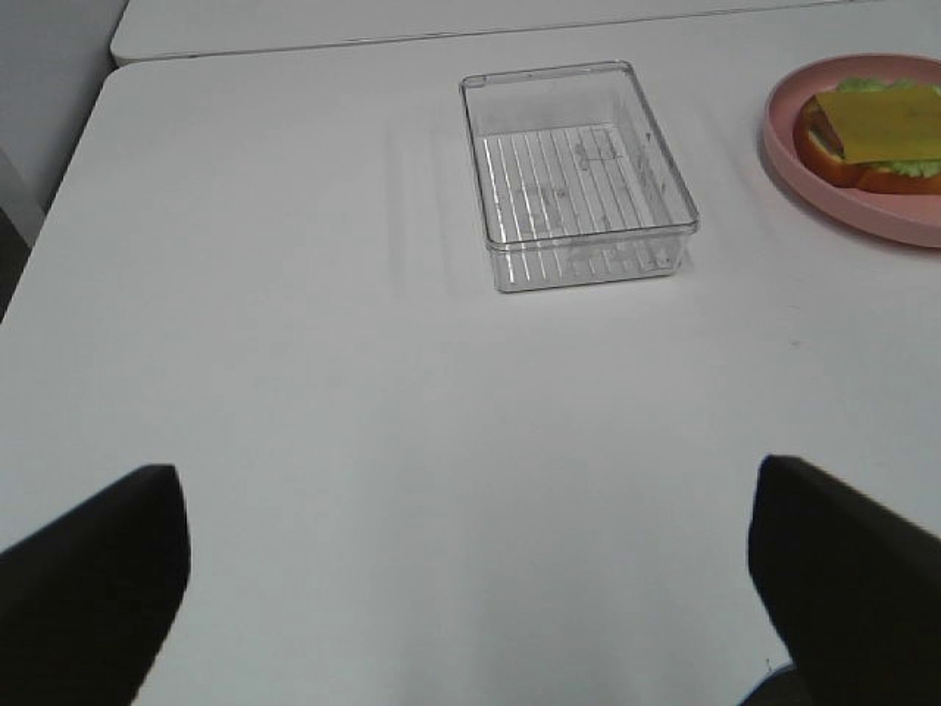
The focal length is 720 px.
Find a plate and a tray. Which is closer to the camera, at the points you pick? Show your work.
Plate: at (868, 206), depth ≈ 48.1 cm
Tray: at (581, 177), depth ≈ 55.6 cm
Compare the depths: 48.1 < 55.6
Answer: plate
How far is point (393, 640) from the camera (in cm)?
34.1
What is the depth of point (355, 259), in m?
0.51
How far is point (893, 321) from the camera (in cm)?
45.3
